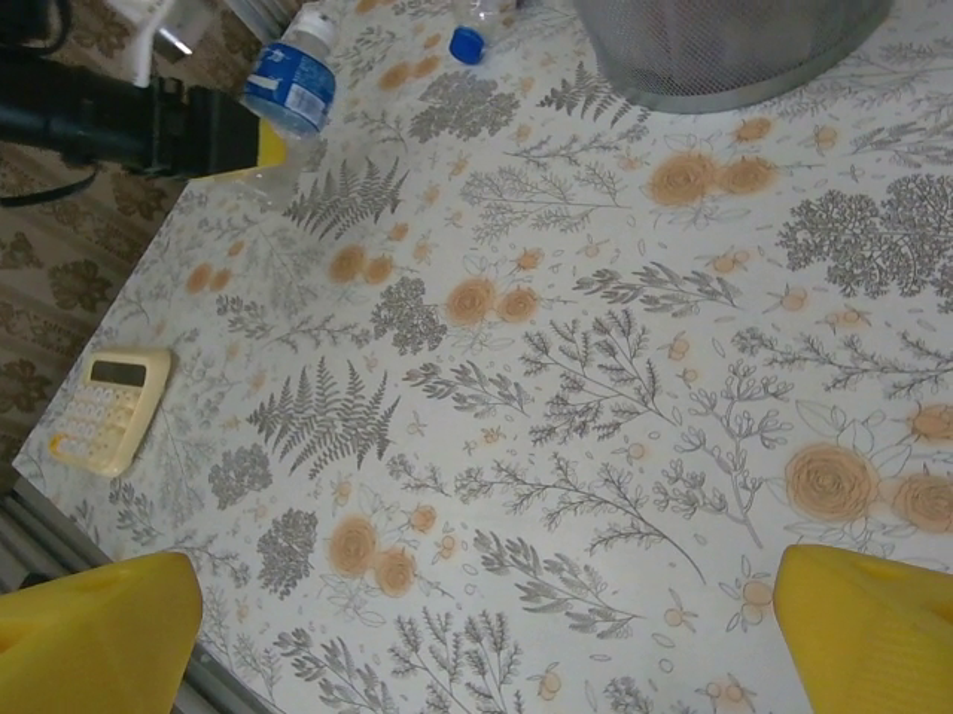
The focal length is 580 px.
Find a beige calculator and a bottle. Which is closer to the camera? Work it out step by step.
Beige calculator: pixel (104, 423), depth ~ 55.8 cm
Bottle: pixel (289, 85), depth ~ 44.6 cm
Comparison: 44.6 < 55.8
Closer to the camera: bottle
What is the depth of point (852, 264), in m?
0.324
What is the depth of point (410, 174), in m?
0.538
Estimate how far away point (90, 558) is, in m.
0.524
